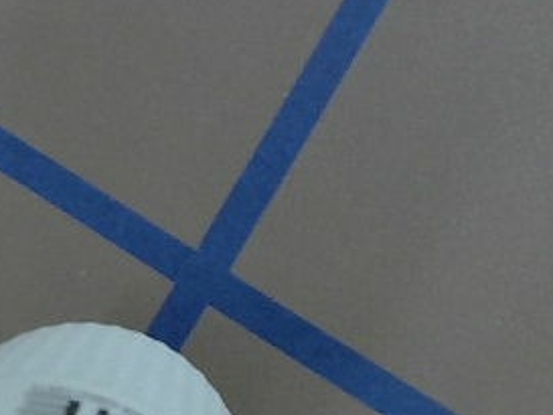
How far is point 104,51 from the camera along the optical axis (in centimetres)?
24.2

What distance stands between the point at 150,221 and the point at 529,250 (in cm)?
9.6

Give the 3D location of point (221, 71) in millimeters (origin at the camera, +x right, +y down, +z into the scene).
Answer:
(-14, -35, 242)

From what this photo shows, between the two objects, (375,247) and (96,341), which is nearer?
(96,341)

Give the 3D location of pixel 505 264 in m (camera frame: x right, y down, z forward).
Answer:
(0.057, 0.014, 0.243)

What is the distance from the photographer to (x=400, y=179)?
0.797 feet

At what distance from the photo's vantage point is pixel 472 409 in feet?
0.80

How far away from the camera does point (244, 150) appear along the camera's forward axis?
0.24 meters

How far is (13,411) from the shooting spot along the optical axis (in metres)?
0.12

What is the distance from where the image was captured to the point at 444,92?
243 mm

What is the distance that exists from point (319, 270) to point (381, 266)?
0.052 feet

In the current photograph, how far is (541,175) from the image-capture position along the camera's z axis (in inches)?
9.57

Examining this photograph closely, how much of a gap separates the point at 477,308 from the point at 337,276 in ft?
0.12

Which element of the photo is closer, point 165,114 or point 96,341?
point 96,341

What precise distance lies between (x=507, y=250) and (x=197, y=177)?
0.08 metres

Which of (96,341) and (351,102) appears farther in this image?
(351,102)

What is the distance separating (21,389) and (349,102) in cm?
13.5

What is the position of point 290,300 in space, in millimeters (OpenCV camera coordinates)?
(3, 24, 243)

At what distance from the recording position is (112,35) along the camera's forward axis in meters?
0.24

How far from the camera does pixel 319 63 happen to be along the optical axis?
242 mm
